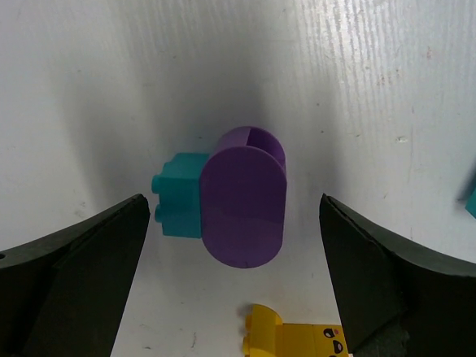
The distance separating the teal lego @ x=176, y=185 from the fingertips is 1.1 in.
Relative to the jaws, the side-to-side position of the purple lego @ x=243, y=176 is 0.2 in to the right.
